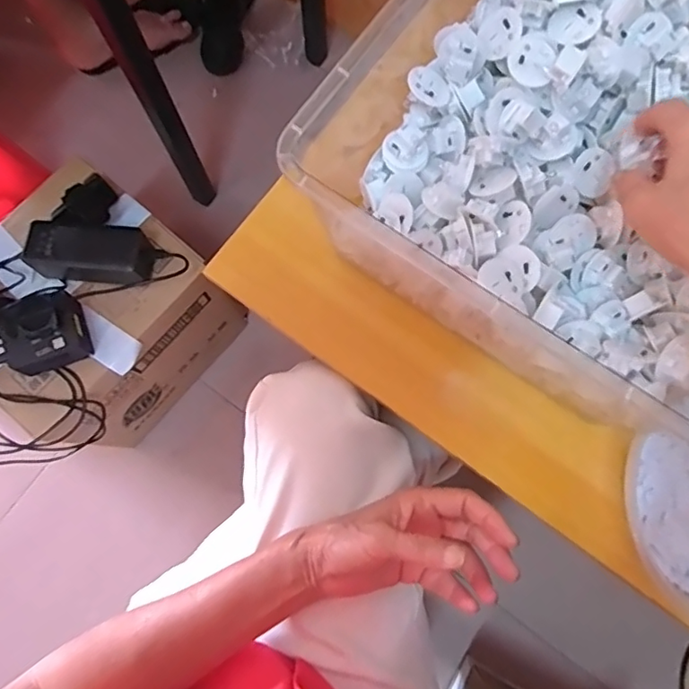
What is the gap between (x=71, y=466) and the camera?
928 millimetres

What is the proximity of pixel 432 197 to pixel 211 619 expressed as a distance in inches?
12.79

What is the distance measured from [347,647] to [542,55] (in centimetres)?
43.9

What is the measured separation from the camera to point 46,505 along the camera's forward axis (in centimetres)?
91.6

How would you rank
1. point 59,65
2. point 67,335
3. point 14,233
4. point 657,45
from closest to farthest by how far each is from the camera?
point 657,45
point 67,335
point 14,233
point 59,65

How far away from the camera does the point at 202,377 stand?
3.141ft

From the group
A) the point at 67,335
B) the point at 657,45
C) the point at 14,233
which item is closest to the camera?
the point at 657,45

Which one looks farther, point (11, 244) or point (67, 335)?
point (11, 244)

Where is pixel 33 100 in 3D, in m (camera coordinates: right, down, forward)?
(-0.612, -0.481, 1.081)

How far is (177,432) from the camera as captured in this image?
0.963 metres

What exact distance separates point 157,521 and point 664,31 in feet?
3.099

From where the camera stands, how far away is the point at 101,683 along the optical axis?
0.351 metres

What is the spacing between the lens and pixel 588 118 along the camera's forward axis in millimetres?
385

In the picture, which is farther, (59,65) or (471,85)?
(59,65)

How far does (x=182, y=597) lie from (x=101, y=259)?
0.398 meters

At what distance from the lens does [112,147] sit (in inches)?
47.70

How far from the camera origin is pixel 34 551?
2.975 ft

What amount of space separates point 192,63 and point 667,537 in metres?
1.104

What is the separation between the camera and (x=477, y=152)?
376mm

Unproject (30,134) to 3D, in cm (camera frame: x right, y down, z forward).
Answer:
(-63.5, -42.5, 111.0)

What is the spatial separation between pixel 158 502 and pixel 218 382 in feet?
0.763

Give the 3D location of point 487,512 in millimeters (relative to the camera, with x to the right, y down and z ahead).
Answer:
(96, 113, 369)

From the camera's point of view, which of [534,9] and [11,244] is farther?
[11,244]
